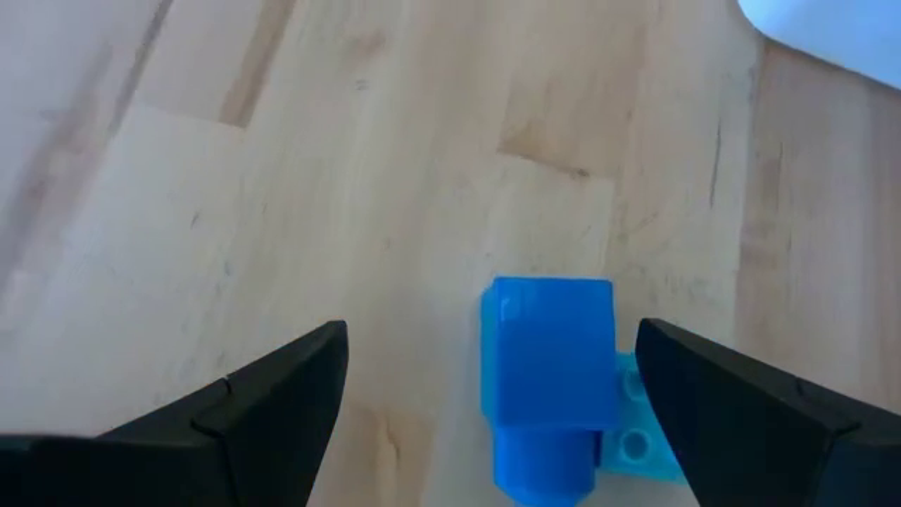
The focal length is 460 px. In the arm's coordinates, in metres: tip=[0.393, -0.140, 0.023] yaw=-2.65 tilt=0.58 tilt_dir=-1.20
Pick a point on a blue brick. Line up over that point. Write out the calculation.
Blue brick: pixel (546, 368)
Spot straight below the gripper: (491, 339)
Error right in the picture ≈ 0.014 m
Error up in the picture ≈ -0.008 m
Picture right, in the arm's axes = (cos(yaw), sin(yaw)) = (cos(-2.65), sin(-2.65)) = (-0.882, -0.472)
Picture up, in the arm's axes = (-sin(yaw), cos(yaw)) = (0.472, -0.882)
Move = error right × picture right + error up × picture up = 0.014 × (-0.882, -0.472) + (-0.008) × (0.472, -0.882) = (-0.016, 0.000) m
Goal = tip + move = (0.393, -0.140) + (-0.016, 0.000) = (0.377, -0.140) m
Length of the move = √((-0.016)² + 0.000²) = 0.016 m
Lined up to begin with (within 0.02 m)? 0.016 < 0.02, so yes
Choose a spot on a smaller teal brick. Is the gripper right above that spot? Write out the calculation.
Smaller teal brick: pixel (635, 440)
Spot straight below the gripper: (491, 339)
Error right in the picture ≈ 0.040 m
Error up in the picture ≈ -0.026 m
Picture right, in the arm's axes = (cos(yaw), sin(yaw)) = (cos(-2.65), sin(-2.65)) = (-0.882, -0.472)
Picture up, in the arm's axes = (-sin(yaw), cos(yaw)) = (0.472, -0.882)
Move = error right × picture right + error up × picture up = 0.040 × (-0.882, -0.472) + (-0.026) × (0.472, -0.882) = (-0.048, 0.004) m
Goal = tip + move = (0.393, -0.140) + (-0.048, 0.004) = (0.345, -0.136) m
Length of the move = √((-0.048)² + 0.004²) = 0.048 m
Lined up (within 0.02 m)? 0.048 ≥ 0.02, so no
